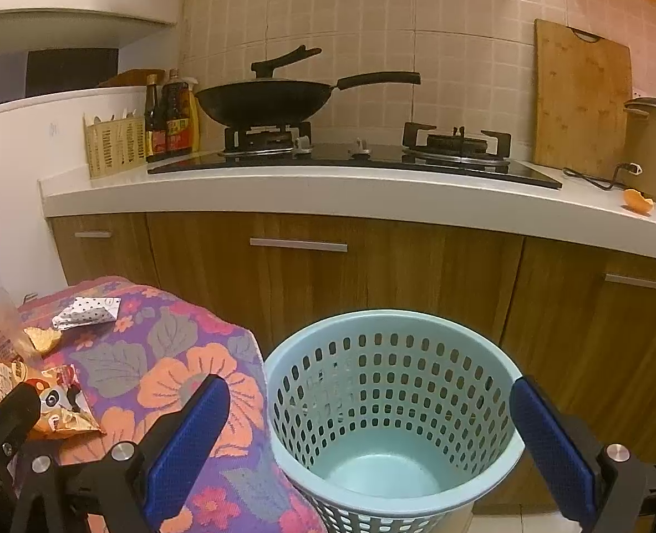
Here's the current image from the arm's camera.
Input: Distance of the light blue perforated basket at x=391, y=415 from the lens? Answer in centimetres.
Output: 46.4
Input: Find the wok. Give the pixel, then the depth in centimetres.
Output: x=269, y=101, 61.5 cm
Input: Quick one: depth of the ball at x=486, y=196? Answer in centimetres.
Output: Ball not found
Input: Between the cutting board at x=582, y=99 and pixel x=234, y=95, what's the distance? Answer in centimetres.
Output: 86.4
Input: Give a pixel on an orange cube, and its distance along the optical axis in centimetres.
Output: Orange cube not found
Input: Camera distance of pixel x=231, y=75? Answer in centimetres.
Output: 95.7
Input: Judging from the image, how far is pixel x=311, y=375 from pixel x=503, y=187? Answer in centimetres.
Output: 33.3
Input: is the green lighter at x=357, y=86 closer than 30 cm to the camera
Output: Green lighter not found
